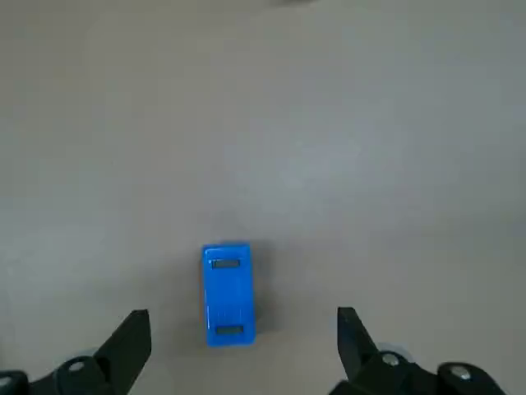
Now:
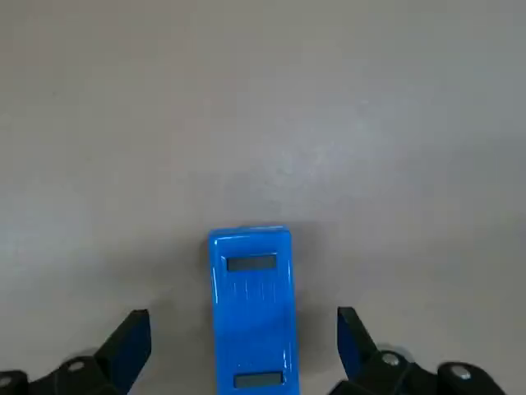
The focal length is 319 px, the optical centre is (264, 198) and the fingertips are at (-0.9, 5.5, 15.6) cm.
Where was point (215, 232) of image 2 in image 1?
[205, 246]
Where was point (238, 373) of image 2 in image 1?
[217, 326]
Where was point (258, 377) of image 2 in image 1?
[229, 329]
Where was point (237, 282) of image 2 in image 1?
[219, 276]
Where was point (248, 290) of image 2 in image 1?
[226, 282]
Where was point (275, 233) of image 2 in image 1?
[241, 246]
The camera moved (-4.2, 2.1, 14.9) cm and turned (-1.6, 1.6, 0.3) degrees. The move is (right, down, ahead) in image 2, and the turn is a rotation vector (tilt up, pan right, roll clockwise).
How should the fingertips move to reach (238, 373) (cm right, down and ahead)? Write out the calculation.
Match in image 1: (217, 326)
Lens distortion: small
Corrected for the turn = (217, 326) rotated by (1.6, -1.6, -0.3) degrees = (209, 317)
Disparity in y = 317 - 373 = -56 px
Pixels from centre = 317 - 198 = 119 px
Depth = (focal length · move down - pixels from centre · move ahead) / disparity = (319 · 2.1 - 119 · 14.9) / (-56) = (669.9 - 1773.1) / (-56) = -1103.2 / (-56) = 19.7 cm
Right of the camera = (x - centre x) · depth / focal length = (238 - 264) · 19.7 / 319 = -1.6 cm
Down from the camera = (y - centre y) · depth / focal length = (373 - 198) · 19.7 / 319 = 10.8 cm
Offset = (right, down, depth) - fingertips = (-1.6, 10.8, 19.7) - (-0.9, 5.5, 15.6) = (-0.7, 5.3, 4.1) cm
Between the fingers? no
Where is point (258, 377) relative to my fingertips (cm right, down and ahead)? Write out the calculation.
Match in image 1: (229, 329)
Lens distortion: small
Corrected for the turn = (229, 329) rotated by (1.6, -1.6, -0.3) degrees = (221, 319)
Disparity in y = 319 - 377 = -58 px
Pixels from centre = 319 - 198 = 121 px
Depth = (focal length · move down - pixels from centre · move ahead) / disparity = (319 · 2.1 - 121 · 14.9) / (-58) = (669.9 - 1802.9) / (-58) = -1133 / (-58) = 19.5 cm
Right of the camera = (x - centre x) · depth / focal length = (258 - 264) · 19.5 / 319 = -0.4 cm
Down from the camera = (y - centre y) · depth / focal length = (377 - 198) · 19.5 / 319 = 10.9 cm
Offset = (right, down, depth) - fingertips = (-0.4, 10.9, 19.5) - (-0.9, 5.5, 15.6) = (0.5, 5.4, 3.9) cm
Between the fingers? no
